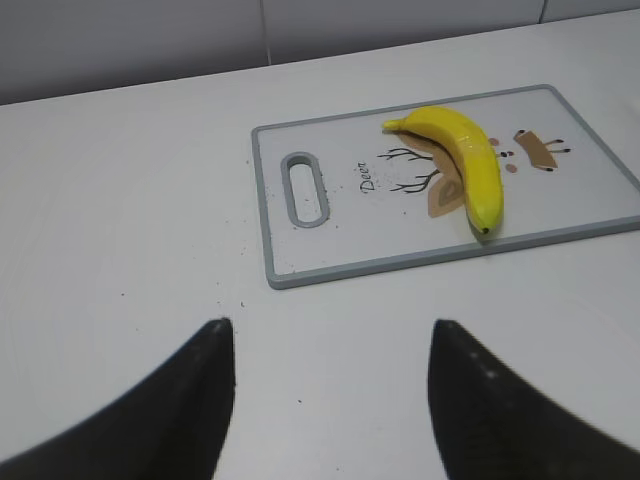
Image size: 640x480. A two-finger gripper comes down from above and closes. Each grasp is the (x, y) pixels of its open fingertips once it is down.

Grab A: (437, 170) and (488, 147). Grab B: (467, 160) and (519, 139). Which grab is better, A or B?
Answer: A

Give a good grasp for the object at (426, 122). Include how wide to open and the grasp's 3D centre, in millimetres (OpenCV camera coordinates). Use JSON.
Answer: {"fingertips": [[432, 168], [499, 153]], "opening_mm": 73, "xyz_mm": [146, -66, 503]}

